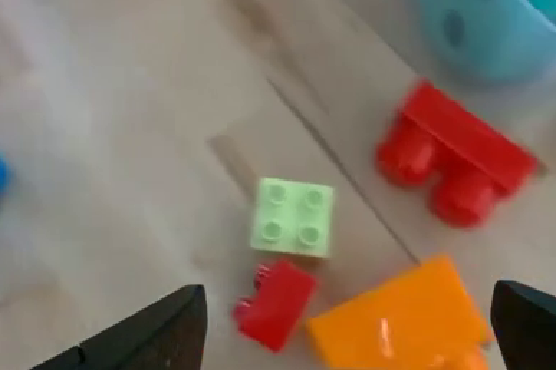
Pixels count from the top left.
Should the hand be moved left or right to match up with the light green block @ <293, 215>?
I'd say left.
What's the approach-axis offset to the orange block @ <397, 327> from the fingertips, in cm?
I'd say 6 cm.
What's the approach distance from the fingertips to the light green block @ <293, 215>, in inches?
4 in along the approach axis.
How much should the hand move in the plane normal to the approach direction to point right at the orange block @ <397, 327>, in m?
It's 0.02 m right and 0.04 m down in the gripper's frame.
